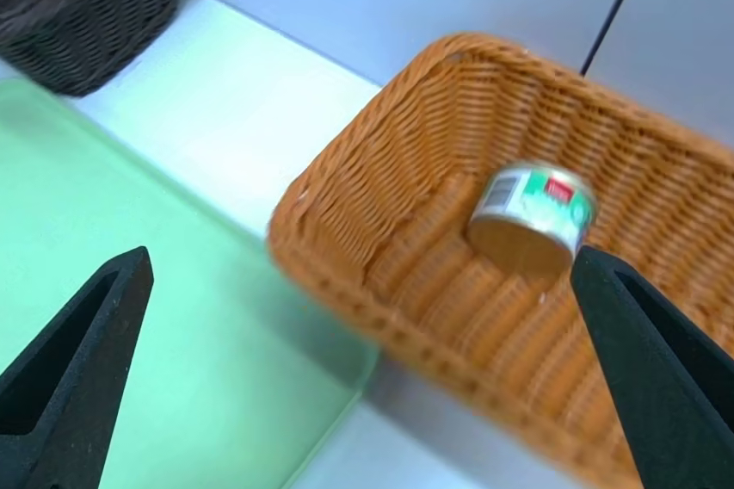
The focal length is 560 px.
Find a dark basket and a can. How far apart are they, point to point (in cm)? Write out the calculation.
Dark basket: pixel (71, 25), depth ≈ 38.1 cm
Can: pixel (534, 214), depth ≈ 31.0 cm
Offset in the image plane ≈ 32.1 cm
Depth offset = 38.1 - 31.0 = 7.1 cm
Total distance = √(offset in the image plane² + depth offset²) = √(32.1² + 7.1²) = 32.9 cm
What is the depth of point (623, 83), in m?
0.31
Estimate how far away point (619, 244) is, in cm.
35.0
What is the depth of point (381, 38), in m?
0.41
